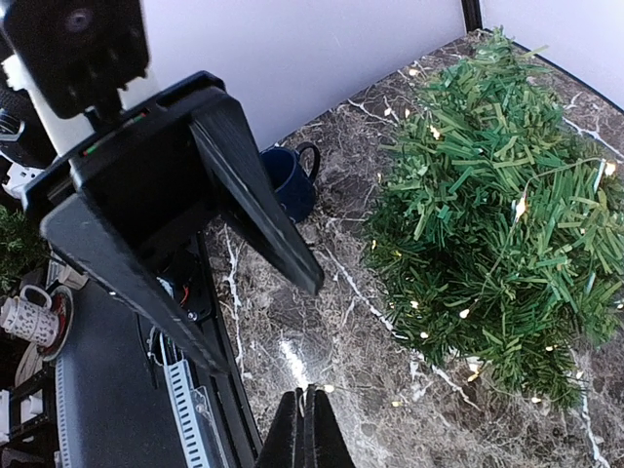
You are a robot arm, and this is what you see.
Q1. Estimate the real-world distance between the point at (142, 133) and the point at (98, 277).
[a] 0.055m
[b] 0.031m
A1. [a] 0.055m

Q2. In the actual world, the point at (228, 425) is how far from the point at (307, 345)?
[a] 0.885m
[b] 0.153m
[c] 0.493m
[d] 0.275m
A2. [b] 0.153m

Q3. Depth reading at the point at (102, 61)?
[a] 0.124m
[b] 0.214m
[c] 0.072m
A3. [c] 0.072m

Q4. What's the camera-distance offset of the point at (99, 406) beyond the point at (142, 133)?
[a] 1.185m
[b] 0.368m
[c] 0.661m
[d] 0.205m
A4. [b] 0.368m

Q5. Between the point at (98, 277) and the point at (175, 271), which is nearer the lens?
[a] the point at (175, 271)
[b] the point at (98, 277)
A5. [b] the point at (98, 277)

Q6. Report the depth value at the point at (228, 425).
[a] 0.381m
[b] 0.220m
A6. [a] 0.381m

